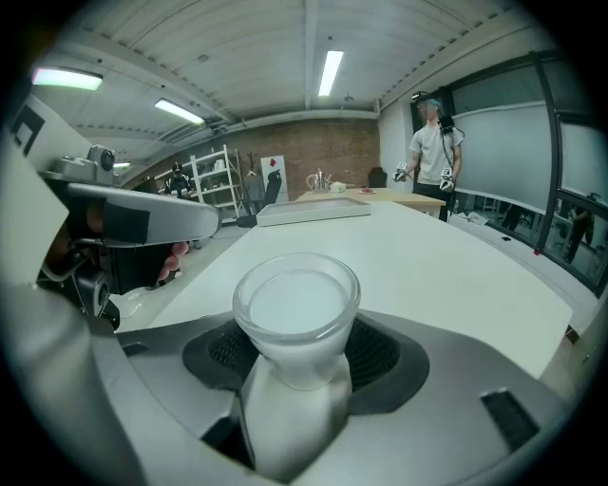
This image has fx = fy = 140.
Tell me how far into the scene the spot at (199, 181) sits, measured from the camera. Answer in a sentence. From the lens, the spot at (199, 181) is about 301.1 centimetres away.
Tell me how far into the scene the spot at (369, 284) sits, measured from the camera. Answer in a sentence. From the lens, the spot at (369, 284) is about 16.7 centimetres away.
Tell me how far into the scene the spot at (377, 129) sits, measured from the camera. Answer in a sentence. From the lens, the spot at (377, 129) is about 308.1 centimetres away.
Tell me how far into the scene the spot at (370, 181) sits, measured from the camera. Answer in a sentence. From the lens, the spot at (370, 181) is about 349.7 centimetres away.
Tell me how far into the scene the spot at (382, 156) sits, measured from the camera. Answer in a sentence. From the lens, the spot at (382, 156) is about 326.7 centimetres away.
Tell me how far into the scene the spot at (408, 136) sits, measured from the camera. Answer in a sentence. From the lens, the spot at (408, 136) is about 221.8 centimetres away.
